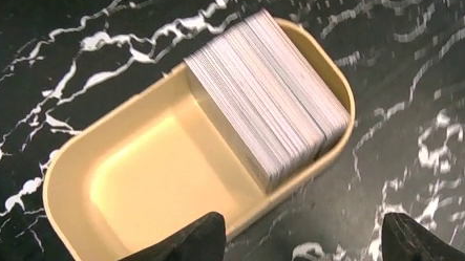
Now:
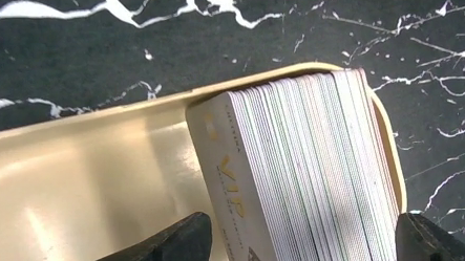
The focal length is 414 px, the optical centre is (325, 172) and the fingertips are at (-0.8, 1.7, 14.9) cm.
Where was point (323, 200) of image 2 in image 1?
[268, 101]
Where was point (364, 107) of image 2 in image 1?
[274, 30]
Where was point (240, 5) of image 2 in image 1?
[209, 20]
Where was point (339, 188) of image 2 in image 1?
[276, 89]
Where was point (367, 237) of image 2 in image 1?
[310, 113]
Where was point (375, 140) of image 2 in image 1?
[291, 48]
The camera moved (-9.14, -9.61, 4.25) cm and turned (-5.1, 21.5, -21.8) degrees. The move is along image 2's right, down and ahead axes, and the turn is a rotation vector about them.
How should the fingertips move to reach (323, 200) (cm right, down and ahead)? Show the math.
In image 1: (268, 101)
Lens distortion: small
Without the rotation = (268, 101) rotated by (5.1, -21.5, 21.8) degrees = (138, 1)
Disparity in y = 1 - 200 = -199 px
Pixels from centre = 1 - 172 = -171 px
Depth = (focal length × move down - pixels from centre × move ahead) / disparity = (414 × (-9.61) - (-171) × 4.25) / (-199) = (-3978.54 - (-726.75)) / (-199) = -3251.79 / (-199) = 16.3 cm
Right of the camera = (x - centre x) × depth / focal length = (323 - 325) × 16.3 / 414 = -0.1 cm
Down from the camera = (y - centre y) × depth / focal length = (200 - 172) × 16.3 / 414 = 1.1 cm
Offset = (right, down, depth) - fingertips = (-0.1, 1.1, 16.3) - (-0.8, 1.7, 14.9) = (0.7, -0.6, 1.4) cm
Between the fingers? maybe
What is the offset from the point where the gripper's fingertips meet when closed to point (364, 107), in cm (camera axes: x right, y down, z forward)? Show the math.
In image 1: (274, 30)
Lens distortion: small
Without the rotation = (274, 30) rotated by (5.1, -21.5, 21.8) degrees = (175, -71)
Disparity in x = 175 - 364 = -189 px
Pixels from centre = 175 - 325 = -150 px
Depth = (focal length × move right - pixels from centre × move ahead) / disparity = (414 × (-9.14) - (-150) × 4.25) / (-189) = (-3783.96 - (-637.5)) / (-189) = -3146.46 / (-189) = 16.6 cm
Right of the camera = (x - centre x) × depth / focal length = (364 - 325) × 16.6 / 414 = 1.6 cm
Down from the camera = (y - centre y) × depth / focal length = (107 - 172) × 16.6 / 414 = -2.6 cm
Offset = (right, down, depth) - fingertips = (1.6, -2.6, 16.6) - (-0.8, 1.7, 14.9) = (2.4, -4.3, 1.7) cm
Between the fingers? no
